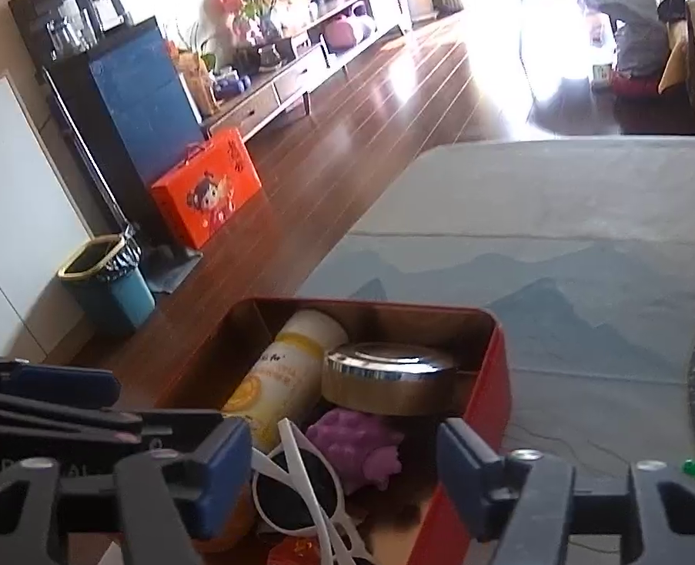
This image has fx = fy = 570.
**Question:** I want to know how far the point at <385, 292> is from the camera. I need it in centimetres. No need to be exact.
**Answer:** approx. 45 centimetres

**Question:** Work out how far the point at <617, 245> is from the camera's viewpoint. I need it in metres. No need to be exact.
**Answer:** approx. 0.41 metres

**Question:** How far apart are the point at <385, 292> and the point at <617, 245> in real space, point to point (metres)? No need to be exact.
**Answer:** approx. 0.19 metres

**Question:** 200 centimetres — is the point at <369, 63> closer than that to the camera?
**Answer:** no

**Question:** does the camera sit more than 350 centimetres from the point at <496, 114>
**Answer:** no

